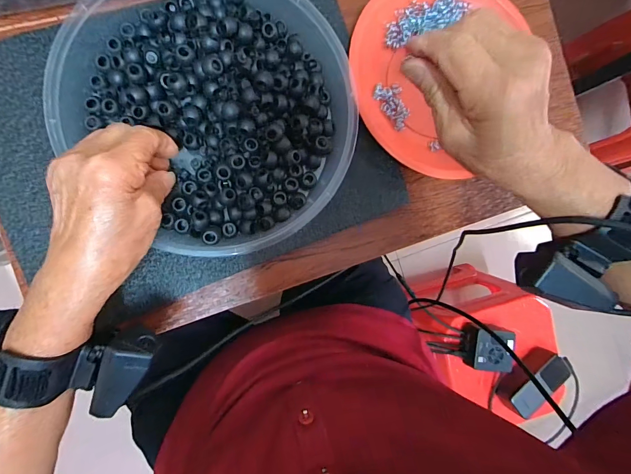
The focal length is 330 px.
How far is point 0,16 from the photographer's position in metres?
0.279

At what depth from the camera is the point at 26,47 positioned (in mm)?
275

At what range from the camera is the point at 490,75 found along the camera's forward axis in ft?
0.600

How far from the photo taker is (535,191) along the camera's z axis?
0.227 metres

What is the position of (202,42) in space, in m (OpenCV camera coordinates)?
(-0.088, -0.152, 0.262)

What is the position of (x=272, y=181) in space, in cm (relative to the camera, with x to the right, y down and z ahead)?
(-3.8, -4.9, 29.5)

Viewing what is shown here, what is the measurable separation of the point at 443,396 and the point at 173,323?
24.2cm

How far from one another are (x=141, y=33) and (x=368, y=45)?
0.650ft

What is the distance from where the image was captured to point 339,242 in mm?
327

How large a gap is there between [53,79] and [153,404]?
0.358 meters

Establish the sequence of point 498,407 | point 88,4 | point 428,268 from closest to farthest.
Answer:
point 88,4
point 498,407
point 428,268

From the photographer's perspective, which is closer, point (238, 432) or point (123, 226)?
point (123, 226)

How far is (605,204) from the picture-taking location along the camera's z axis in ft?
0.734

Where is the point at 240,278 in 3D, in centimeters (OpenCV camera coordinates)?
(-6.9, 3.8, 31.1)

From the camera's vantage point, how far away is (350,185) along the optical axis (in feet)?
1.045

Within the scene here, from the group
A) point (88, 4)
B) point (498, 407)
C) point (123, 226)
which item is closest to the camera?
point (123, 226)

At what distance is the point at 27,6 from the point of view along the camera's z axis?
0.277m

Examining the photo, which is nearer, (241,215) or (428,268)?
(241,215)

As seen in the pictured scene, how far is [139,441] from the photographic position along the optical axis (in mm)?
392

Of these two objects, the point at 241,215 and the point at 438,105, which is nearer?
the point at 438,105

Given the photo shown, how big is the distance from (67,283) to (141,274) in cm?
8.9

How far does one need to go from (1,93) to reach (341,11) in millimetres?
304
